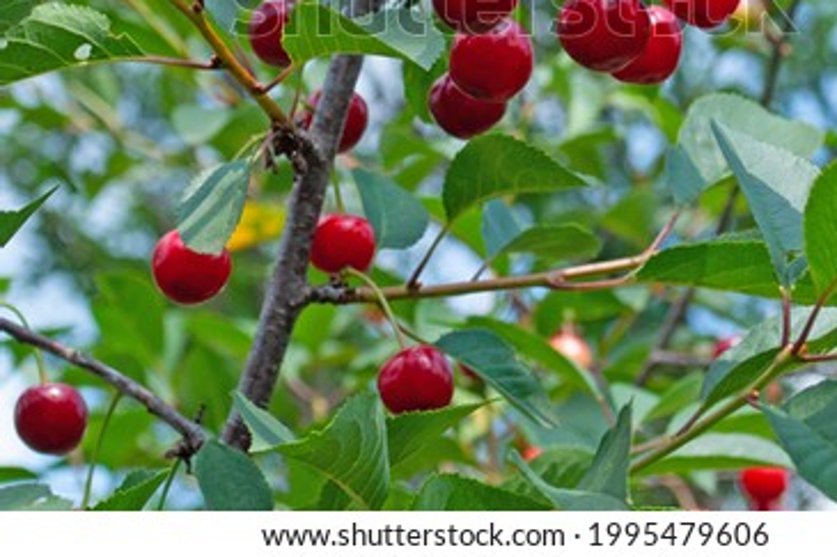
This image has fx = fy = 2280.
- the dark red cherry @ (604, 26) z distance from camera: 19in
